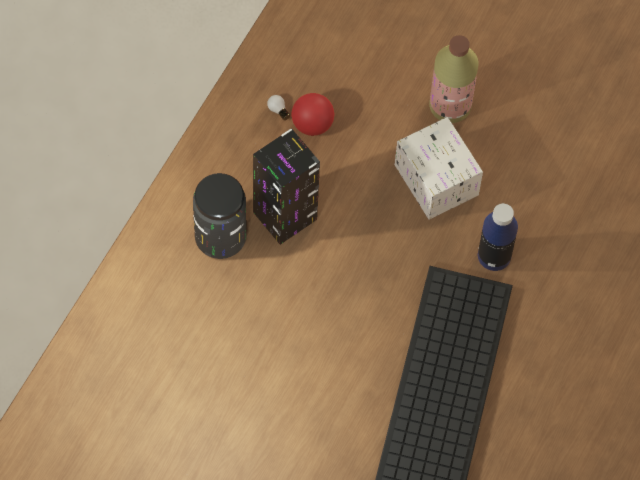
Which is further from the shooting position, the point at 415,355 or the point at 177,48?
the point at 177,48

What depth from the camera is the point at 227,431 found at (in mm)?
3614

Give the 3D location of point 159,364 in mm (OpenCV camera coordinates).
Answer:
(-240, 186, 3657)

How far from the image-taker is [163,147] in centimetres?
449.9

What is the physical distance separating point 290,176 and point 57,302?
91.8 cm

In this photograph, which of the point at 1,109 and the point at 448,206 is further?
the point at 1,109

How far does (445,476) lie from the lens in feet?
11.724

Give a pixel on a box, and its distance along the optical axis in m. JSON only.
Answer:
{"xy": [438, 168], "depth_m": 3.716}

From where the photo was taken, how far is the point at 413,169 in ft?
12.217

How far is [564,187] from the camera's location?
379.9cm

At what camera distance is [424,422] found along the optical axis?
11.840ft

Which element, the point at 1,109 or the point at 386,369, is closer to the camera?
the point at 386,369

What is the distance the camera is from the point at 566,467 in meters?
3.602

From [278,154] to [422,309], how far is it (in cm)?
33.1

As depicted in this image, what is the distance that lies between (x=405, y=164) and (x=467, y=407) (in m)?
0.396

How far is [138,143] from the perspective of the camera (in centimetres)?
450.2

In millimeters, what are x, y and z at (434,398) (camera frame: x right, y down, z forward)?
(170, 235, 3625)

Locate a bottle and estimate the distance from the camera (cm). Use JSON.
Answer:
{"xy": [498, 238], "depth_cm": 363.7}

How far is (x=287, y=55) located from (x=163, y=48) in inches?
29.29
